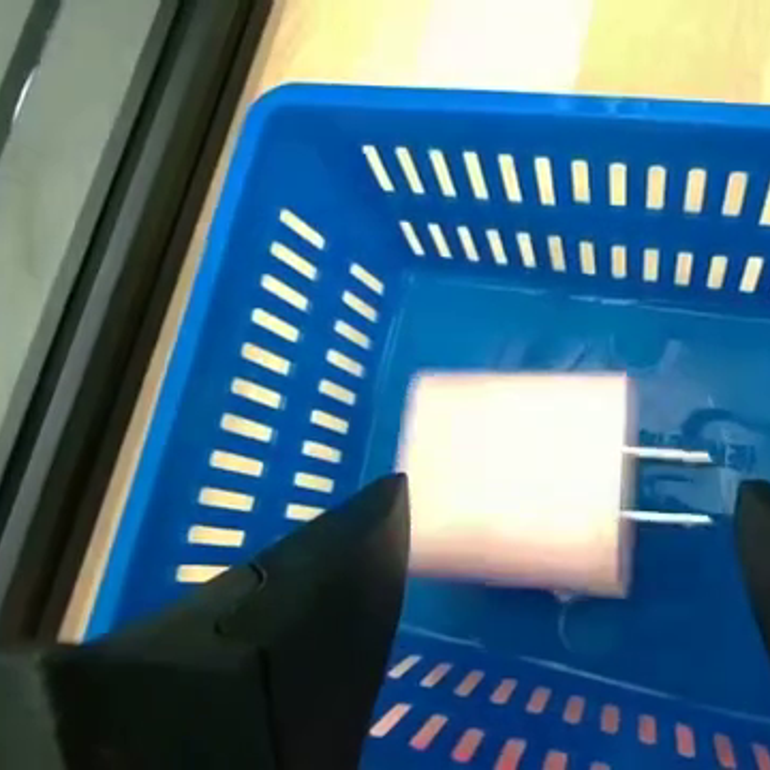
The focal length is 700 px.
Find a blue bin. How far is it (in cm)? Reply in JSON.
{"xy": [315, 236], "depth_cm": 14.1}
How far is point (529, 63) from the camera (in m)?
0.18
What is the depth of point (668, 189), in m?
0.12
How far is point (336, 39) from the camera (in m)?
0.20
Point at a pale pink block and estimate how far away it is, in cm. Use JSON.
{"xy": [520, 480], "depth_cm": 12.7}
